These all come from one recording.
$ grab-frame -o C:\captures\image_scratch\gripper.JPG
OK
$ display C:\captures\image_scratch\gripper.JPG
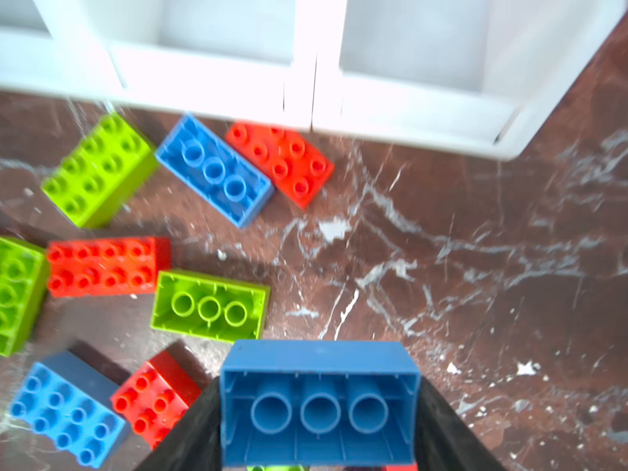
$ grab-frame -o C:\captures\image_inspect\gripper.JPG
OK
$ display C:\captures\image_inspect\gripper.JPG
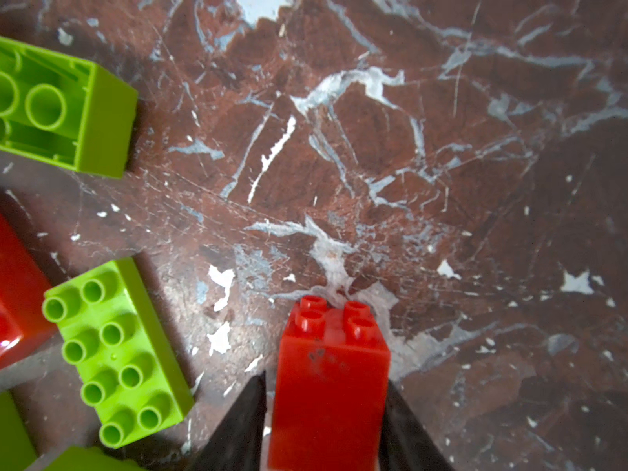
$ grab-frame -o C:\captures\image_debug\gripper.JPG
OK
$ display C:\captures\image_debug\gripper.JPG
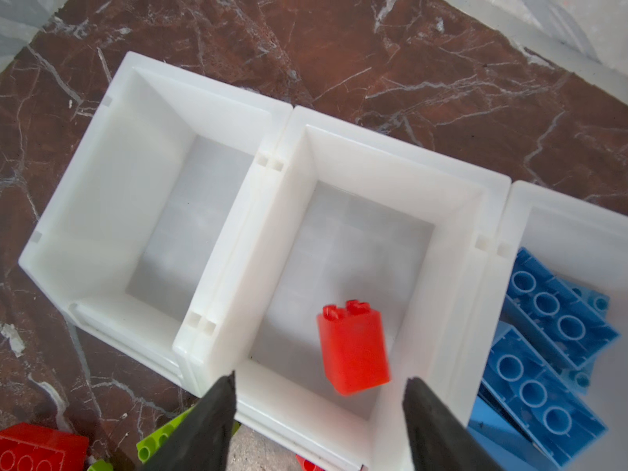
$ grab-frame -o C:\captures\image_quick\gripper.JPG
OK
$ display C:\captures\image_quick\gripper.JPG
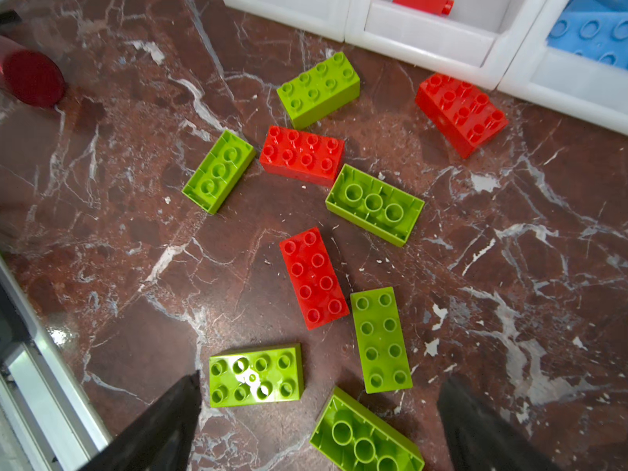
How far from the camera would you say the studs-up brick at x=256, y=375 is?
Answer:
18.2 cm
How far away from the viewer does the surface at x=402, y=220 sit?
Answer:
19.4 cm
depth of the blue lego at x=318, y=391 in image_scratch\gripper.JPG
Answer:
8.2 cm
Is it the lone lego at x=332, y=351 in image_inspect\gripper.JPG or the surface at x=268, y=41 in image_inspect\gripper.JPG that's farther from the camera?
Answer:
the surface at x=268, y=41 in image_inspect\gripper.JPG
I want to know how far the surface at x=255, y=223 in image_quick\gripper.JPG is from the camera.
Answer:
22.6 cm
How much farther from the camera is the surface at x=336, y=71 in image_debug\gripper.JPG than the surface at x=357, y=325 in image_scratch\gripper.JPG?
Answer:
6.4 cm
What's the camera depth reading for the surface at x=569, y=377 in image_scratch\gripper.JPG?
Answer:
17.8 cm
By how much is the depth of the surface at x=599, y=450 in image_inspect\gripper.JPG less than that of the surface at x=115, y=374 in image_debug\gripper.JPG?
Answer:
11.6 cm
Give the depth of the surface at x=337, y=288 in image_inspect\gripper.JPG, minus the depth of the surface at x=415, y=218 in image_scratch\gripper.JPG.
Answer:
-7.5 cm
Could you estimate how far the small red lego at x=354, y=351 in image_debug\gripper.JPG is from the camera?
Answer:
15.2 cm
